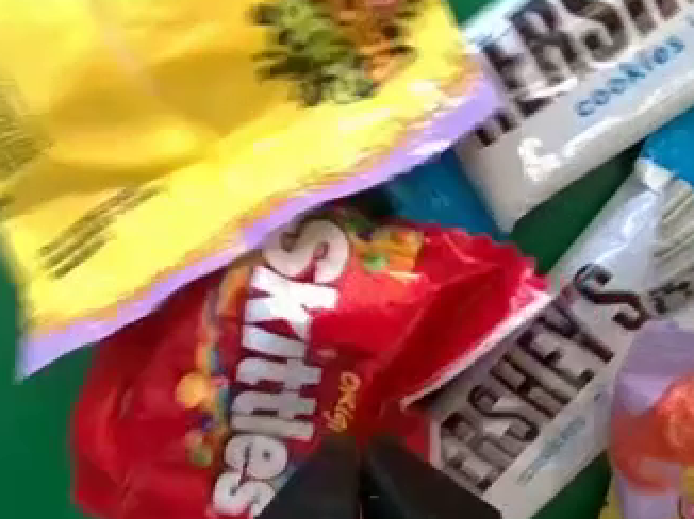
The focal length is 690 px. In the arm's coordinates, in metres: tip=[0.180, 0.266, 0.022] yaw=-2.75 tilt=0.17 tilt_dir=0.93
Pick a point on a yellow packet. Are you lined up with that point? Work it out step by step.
Yellow packet: pixel (162, 118)
Where the gripper would land: (372, 395)
Gap right in the image ~ -0.034 m
Gap up in the image ~ 0.050 m
Image right, in the arm's axes = (cos(yaw), sin(yaw)) = (cos(-2.75), sin(-2.75)) = (-0.924, -0.382)
Image up, in the arm's axes = (-sin(yaw), cos(yaw)) = (0.382, -0.924)
Move = gap right * image right + gap up * image up = -0.034 * (-0.924, -0.382) + 0.050 * (0.382, -0.924) = (0.051, -0.033) m
Target = tip + move = (0.180, 0.266) + (0.051, -0.033) = (0.231, 0.233) m
Distance to move = sqrt(0.051**2 + (-0.033)**2) = 0.061 m
Lined up (within 0.02 m)? 0.061 >= 0.02, so no
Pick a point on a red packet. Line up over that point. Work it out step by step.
Red packet: pixel (248, 409)
Where the gripper would land: (372, 395)
Gap right in the image ~ -0.018 m
Gap up in the image ~ 0.008 m, ignoring height (the point only appears below the landing spot because of the viewpoint)
Image right, in the arm's axes = (cos(yaw), sin(yaw)) = (cos(-2.75), sin(-2.75)) = (-0.924, -0.382)
Image up, in the arm's axes = (-sin(yaw), cos(yaw)) = (0.382, -0.924)
Move = gap right * image right + gap up * image up = -0.018 * (-0.924, -0.382) + 0.008 * (0.382, -0.924) = (0.020, -0.001) m
Target = tip + move = (0.180, 0.266) + (0.020, -0.001) = (0.200, 0.265) m
Distance to move = sqrt(0.020**2 + (-0.001)**2) = 0.02002 m
Lined up before the move (within 0.02 m)? 0.02002 >= 0.02, so no
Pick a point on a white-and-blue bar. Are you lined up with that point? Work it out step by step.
White-and-blue bar: pixel (671, 35)
Where the gripper would land: (372, 395)
Gap right in the image ~ 0.038 m
Gap up in the image ~ 0.061 m
Image right, in the arm's axes = (cos(yaw), sin(yaw)) = (cos(-2.75), sin(-2.75)) = (-0.924, -0.382)
Image up, in the arm's axes = (-sin(yaw), cos(yaw)) = (0.382, -0.924)
Move = gap right * image right + gap up * image up = 0.038 * (-0.924, -0.382) + 0.061 * (0.382, -0.924) = (-0.012, -0.071) m
Target = tip + move = (0.180, 0.266) + (-0.012, -0.071) = (0.168, 0.195) m
Distance to move = sqrt((-0.012)**2 + (-0.071)**2) = 0.072 m
Lined up (within 0.02 m)? 0.072 >= 0.02, so no
